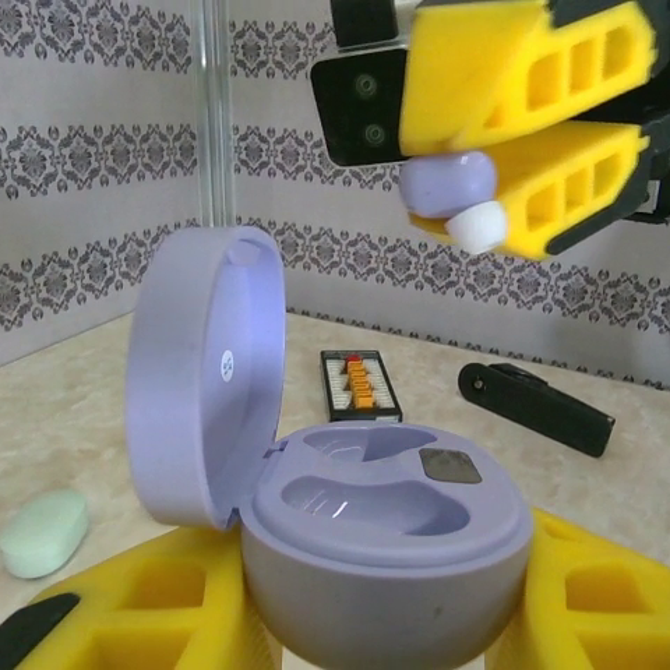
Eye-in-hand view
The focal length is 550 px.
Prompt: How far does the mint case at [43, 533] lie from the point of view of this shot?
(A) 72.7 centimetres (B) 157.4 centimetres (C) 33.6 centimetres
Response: C

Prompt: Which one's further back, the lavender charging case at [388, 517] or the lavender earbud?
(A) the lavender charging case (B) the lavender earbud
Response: B

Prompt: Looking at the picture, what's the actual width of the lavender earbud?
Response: 1.3 centimetres

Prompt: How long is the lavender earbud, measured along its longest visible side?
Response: 2.1 centimetres

